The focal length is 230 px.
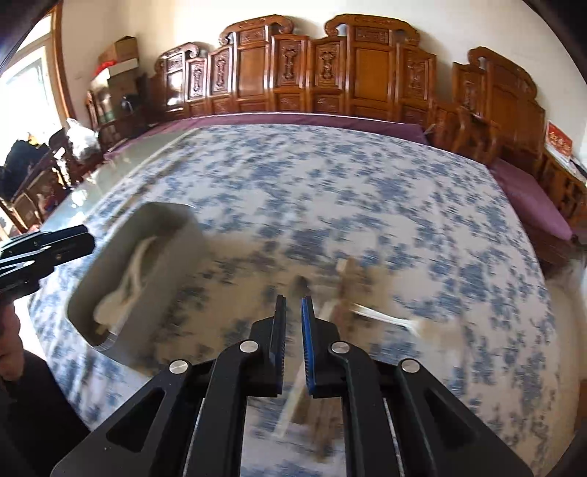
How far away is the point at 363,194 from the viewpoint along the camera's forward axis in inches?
13.75

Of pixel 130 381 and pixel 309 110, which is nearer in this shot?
pixel 130 381

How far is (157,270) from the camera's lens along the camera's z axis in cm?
20.2

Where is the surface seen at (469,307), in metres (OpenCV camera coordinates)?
(0.211, 0.071, 0.200)

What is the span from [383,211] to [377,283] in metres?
0.13

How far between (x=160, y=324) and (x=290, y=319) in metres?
0.15

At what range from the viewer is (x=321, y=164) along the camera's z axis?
1.391 feet

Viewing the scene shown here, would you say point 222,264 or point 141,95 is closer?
point 222,264

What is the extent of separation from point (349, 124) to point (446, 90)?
63.7 cm

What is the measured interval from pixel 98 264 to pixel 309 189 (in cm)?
34.1

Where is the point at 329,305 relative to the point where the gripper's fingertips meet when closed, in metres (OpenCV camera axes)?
(0.036, 0.021, 0.091)

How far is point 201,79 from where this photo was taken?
1173mm

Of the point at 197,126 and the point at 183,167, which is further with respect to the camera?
the point at 197,126

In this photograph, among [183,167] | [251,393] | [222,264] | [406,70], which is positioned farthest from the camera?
[406,70]

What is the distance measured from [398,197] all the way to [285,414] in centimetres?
34.5

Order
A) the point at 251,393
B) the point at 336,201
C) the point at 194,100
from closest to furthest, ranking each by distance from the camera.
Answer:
1. the point at 251,393
2. the point at 336,201
3. the point at 194,100

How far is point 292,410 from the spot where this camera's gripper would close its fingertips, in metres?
0.10

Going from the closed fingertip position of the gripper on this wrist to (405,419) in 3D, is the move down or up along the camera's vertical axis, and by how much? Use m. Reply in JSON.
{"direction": "down", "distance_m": 0.016}

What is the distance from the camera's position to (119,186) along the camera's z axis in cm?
46.2

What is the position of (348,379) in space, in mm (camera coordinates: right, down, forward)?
(18, 43, 63)

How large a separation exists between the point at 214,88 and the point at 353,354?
5.494ft

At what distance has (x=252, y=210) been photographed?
33.6 cm

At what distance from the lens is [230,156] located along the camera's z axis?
481 millimetres

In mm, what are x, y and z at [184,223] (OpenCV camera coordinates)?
(-154, -35, 295)

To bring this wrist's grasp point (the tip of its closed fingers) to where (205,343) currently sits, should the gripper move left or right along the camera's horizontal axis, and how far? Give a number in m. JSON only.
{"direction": "left", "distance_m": 0.088}

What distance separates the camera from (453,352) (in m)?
0.17

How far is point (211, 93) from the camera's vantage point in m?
1.22
